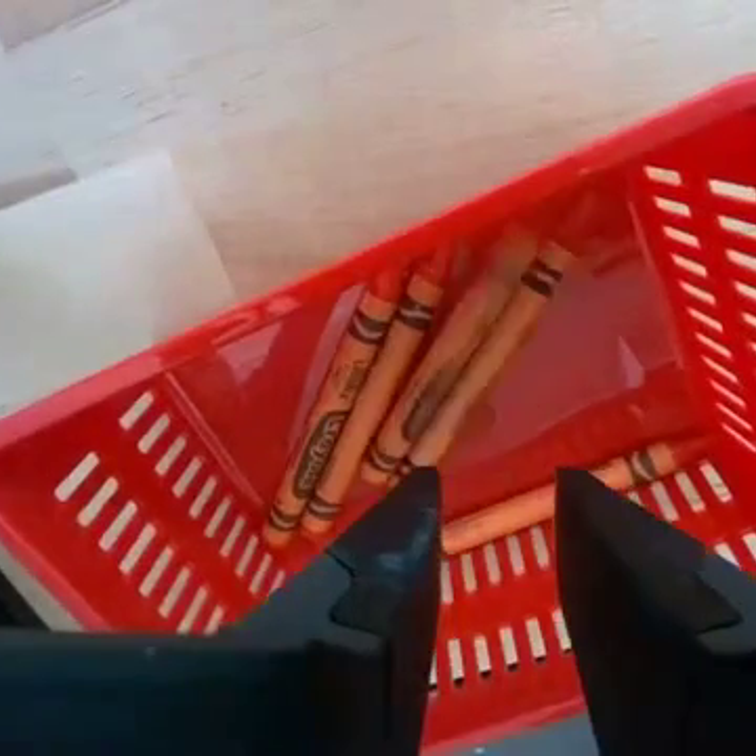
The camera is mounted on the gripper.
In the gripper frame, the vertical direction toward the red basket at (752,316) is up.
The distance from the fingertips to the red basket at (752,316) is 0.065m.
